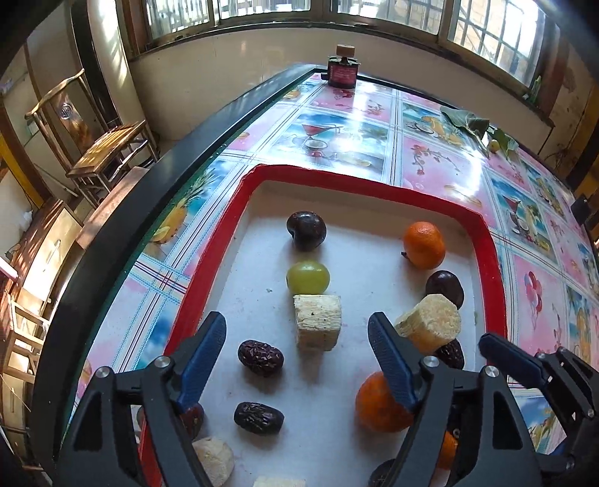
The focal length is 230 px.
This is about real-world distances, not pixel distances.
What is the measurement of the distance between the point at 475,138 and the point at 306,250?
0.389m

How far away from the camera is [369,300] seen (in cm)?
14.1

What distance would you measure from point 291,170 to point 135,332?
6.74 inches

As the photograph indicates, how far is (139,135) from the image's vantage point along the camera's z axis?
96.0cm

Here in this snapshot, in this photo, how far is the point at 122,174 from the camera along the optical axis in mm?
887

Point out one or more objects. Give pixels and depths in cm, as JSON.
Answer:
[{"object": "red-rimmed tray", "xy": [210, 269], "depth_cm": 13.5}, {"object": "green grape", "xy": [307, 278], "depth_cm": 12.8}, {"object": "sugarcane chunk", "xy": [317, 321], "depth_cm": 10.8}]

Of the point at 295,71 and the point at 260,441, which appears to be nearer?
the point at 260,441

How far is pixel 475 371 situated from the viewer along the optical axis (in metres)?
0.112

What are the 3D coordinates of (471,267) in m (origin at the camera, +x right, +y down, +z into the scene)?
(0.146, 0.012, 0.152)

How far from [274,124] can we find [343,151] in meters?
0.100

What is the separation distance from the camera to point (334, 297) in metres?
0.118

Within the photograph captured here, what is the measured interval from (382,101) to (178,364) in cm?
43.9

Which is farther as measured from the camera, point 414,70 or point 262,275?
point 414,70

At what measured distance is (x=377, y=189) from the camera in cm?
16.4

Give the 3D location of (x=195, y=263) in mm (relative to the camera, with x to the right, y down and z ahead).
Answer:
(-76, 7, 160)

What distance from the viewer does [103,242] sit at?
163 millimetres

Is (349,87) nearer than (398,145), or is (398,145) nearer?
(398,145)

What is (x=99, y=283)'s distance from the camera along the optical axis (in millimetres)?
142
